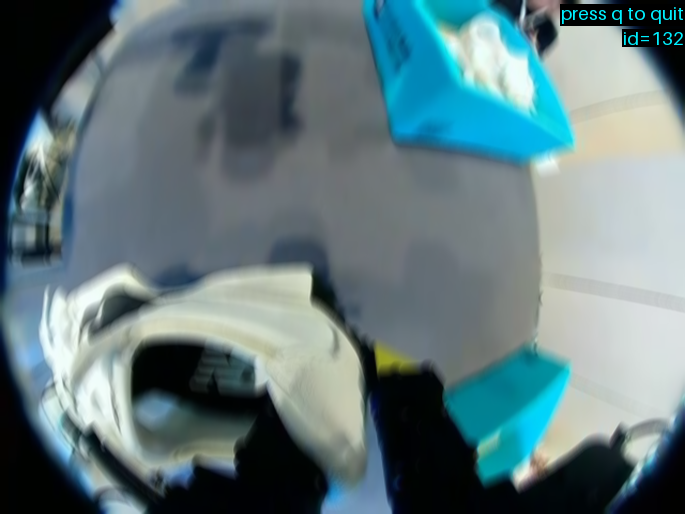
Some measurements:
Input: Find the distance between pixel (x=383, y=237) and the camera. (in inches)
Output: 10.7
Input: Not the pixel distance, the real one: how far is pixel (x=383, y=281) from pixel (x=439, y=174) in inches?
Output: 6.7
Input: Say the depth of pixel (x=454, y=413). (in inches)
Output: 10.6
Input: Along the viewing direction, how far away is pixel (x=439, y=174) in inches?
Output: 11.3
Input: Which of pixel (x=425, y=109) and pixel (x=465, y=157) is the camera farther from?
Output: pixel (x=465, y=157)
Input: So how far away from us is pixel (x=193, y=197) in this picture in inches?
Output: 8.2
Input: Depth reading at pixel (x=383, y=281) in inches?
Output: 10.9
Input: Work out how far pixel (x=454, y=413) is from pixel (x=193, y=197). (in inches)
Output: 18.5
